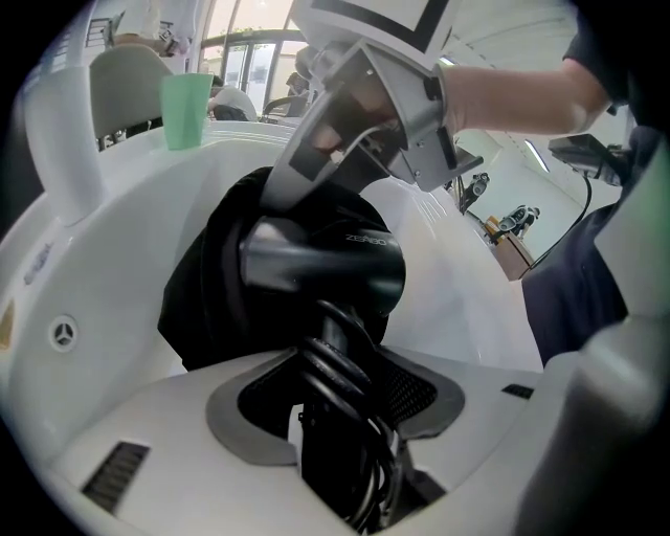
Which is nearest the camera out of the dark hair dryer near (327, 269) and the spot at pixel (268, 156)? dark hair dryer near (327, 269)
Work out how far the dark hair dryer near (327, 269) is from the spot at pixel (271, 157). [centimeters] 19.9
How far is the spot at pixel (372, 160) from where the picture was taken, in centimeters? 11.2
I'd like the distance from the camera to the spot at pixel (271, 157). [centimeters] 19.0
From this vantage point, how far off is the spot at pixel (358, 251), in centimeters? 10.8
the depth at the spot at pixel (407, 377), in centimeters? 6.8
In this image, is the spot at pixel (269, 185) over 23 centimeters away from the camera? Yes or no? no
